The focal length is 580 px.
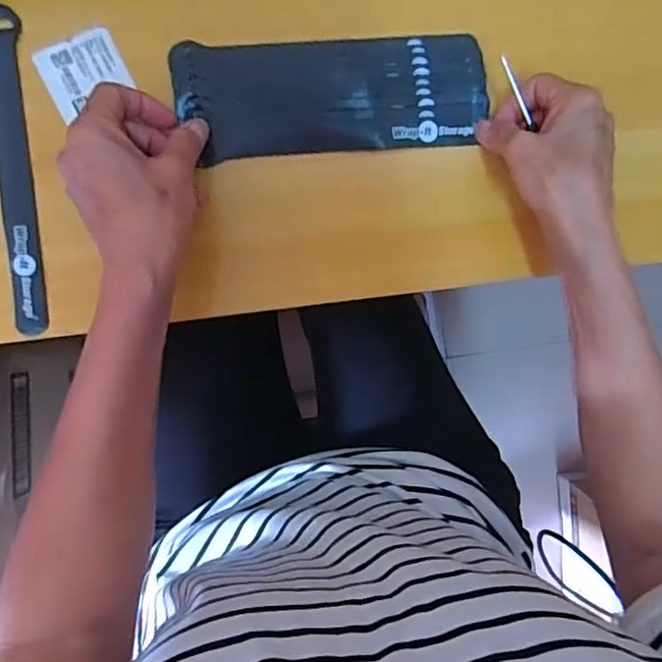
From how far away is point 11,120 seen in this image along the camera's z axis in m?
0.397

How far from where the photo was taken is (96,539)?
0.306 m

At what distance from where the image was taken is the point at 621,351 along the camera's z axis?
31.5cm

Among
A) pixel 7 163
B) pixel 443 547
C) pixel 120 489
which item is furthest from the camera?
pixel 7 163

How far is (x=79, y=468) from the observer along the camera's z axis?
12.04 inches

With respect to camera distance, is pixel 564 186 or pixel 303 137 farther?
pixel 303 137

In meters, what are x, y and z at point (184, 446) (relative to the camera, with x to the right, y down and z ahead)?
(-0.119, 0.097, 0.494)

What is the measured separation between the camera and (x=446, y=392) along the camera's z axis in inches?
20.67

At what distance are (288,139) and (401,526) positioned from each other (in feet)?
0.899

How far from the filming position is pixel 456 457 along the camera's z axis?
1.661 ft

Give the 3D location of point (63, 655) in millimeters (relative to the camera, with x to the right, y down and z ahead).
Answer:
(-124, 153, 282)

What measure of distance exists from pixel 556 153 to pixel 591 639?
0.822 feet

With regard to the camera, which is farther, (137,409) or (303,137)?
(303,137)

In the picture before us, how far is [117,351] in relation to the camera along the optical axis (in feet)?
1.041

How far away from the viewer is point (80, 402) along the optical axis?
1.027ft

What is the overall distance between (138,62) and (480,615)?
494 millimetres

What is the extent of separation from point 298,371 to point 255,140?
8.84 inches

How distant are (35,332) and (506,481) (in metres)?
0.383

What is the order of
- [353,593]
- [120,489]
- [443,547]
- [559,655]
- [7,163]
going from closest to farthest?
1. [559,655]
2. [353,593]
3. [443,547]
4. [120,489]
5. [7,163]

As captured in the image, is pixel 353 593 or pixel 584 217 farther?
pixel 584 217

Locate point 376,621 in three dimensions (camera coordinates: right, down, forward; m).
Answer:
(0.020, 0.122, 0.237)

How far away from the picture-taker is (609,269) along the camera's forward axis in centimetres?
31.3

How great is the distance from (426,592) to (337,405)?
268 millimetres
